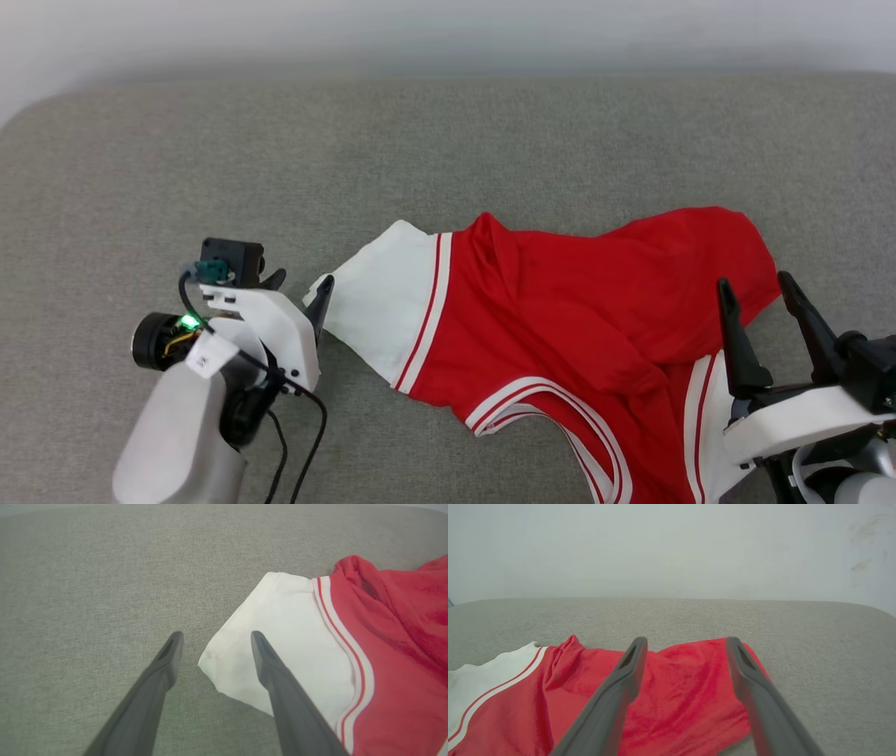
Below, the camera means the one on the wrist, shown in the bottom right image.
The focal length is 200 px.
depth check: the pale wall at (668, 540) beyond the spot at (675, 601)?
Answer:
yes
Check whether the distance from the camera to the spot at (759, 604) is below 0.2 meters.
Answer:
no
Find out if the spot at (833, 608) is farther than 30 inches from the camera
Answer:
no
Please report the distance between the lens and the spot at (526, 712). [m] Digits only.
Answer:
0.216
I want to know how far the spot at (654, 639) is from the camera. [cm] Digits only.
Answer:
31.9
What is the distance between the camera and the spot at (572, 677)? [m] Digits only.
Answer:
0.238
